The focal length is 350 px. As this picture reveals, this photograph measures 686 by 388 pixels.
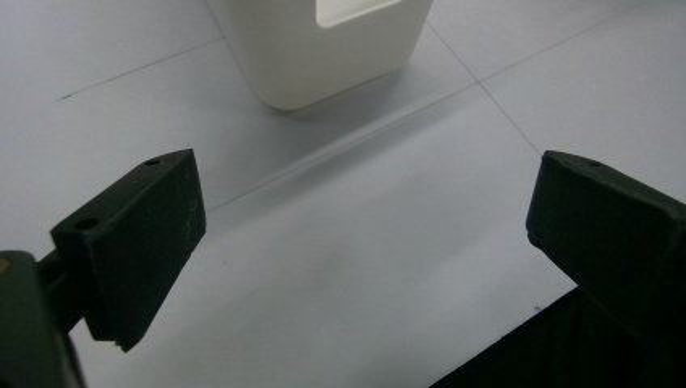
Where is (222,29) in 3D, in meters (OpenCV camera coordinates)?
(-0.065, -0.089, 0.188)

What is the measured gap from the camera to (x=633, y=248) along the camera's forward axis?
2.50 inches

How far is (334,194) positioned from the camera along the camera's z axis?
0.163 m

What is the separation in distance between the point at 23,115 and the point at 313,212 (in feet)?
0.496

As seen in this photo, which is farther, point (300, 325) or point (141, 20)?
point (141, 20)

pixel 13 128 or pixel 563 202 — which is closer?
pixel 563 202

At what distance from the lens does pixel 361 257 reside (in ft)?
0.499

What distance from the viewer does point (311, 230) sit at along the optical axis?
15.6cm

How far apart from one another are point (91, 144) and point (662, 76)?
30.5cm

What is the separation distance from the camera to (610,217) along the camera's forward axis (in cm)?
6.7

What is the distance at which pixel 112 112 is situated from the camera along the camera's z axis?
0.174 meters

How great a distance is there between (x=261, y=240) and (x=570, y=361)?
0.448 ft

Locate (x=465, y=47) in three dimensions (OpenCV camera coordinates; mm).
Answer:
(70, -84, 200)

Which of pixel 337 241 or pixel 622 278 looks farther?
pixel 337 241

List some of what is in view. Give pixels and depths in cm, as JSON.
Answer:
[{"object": "white tray", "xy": [324, 55], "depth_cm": 14.5}]

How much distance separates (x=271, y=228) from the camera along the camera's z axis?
15.5 centimetres

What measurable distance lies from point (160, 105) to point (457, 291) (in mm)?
167

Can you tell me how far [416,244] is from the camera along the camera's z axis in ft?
0.510
